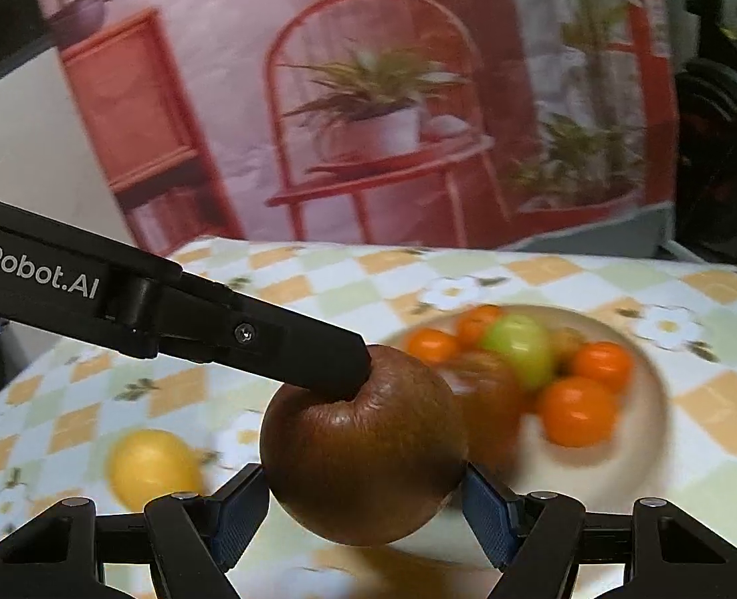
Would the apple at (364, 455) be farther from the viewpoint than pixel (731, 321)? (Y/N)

N

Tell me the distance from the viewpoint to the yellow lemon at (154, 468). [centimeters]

~24.4 centimeters

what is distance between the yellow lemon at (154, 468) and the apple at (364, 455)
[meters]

~0.181 meters

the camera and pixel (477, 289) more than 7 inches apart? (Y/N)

Y

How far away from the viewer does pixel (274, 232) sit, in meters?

~0.954 meters

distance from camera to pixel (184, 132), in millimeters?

~825 millimeters

